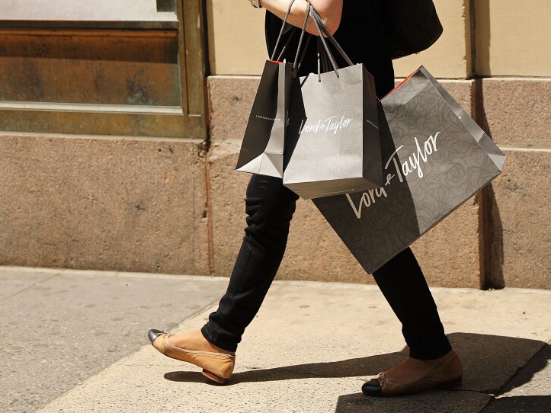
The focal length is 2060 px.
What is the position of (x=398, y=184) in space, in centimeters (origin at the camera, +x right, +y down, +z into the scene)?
(38, -7, 639)

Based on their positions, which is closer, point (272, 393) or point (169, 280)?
point (272, 393)

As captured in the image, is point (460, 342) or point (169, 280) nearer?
point (460, 342)

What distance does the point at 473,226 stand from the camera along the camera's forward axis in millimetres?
9301

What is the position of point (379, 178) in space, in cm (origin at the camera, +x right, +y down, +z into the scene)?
(31, -8, 623)

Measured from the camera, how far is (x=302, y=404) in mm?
7105

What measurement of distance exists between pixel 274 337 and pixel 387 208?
2.21 meters

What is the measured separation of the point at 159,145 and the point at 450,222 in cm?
168

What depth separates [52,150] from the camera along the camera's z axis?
35.0 ft

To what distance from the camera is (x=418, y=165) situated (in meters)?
6.35

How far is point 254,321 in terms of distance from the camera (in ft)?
29.5

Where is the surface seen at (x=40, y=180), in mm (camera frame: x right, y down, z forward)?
(-1222, -133, 10748)

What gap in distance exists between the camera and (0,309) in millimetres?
9670

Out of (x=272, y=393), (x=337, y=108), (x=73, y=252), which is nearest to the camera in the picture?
(x=337, y=108)

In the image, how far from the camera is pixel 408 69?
30.7ft

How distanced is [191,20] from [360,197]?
12.2 ft

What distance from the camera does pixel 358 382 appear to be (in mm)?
7448

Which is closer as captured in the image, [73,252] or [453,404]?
[453,404]

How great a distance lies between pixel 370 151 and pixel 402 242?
0.40 meters

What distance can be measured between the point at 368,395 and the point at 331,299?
7.59 feet

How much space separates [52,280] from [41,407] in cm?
321

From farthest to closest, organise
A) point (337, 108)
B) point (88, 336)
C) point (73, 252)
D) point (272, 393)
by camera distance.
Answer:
point (73, 252)
point (88, 336)
point (272, 393)
point (337, 108)

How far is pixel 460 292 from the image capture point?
9441mm
